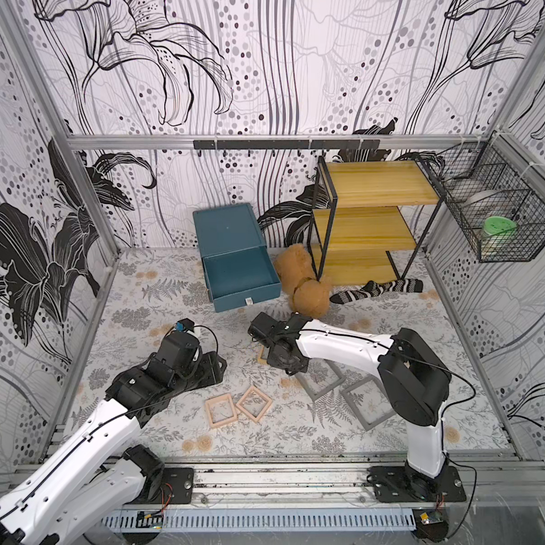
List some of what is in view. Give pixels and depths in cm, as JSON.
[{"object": "green lidded cup", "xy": [498, 233], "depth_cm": 73.2}, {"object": "striped sock", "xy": [372, 288], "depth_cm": 110.1}, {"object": "yellow wooden shelf rack", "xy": [410, 186], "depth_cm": 94.3}, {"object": "black wire basket", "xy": [508, 210], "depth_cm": 90.6}]
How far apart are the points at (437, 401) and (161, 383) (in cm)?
44.2
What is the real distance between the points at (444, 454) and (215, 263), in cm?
70.8
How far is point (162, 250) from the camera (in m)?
1.24
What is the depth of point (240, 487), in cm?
76.6
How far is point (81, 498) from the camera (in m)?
0.54
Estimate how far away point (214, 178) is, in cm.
105.5
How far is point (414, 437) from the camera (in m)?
0.59
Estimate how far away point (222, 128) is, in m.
0.93
